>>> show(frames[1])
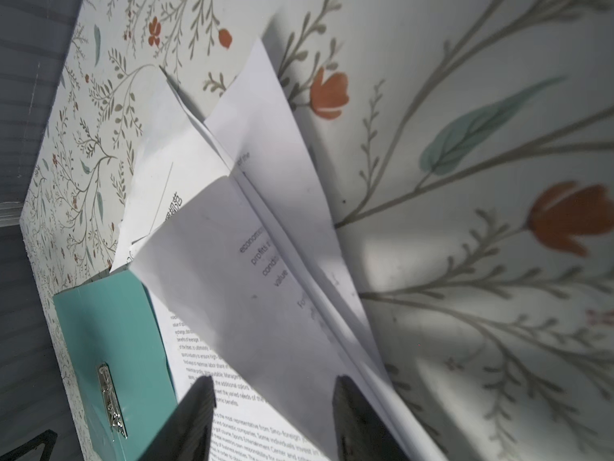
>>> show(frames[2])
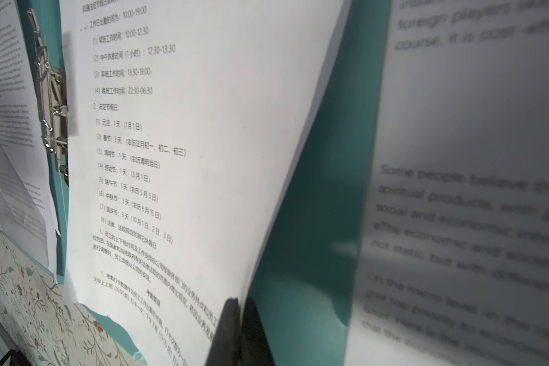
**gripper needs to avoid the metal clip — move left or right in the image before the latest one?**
Right

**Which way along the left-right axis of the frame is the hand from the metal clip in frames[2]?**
Right

